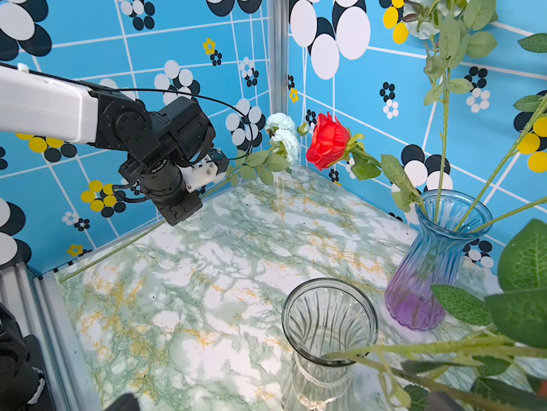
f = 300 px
Query: Would the purple vase survive a crop that discards everything to the left of the gripper?
Result: yes
Query: Left or right: which direction should I push the purple vase to close its gap with the photo's centre line?
Result: left
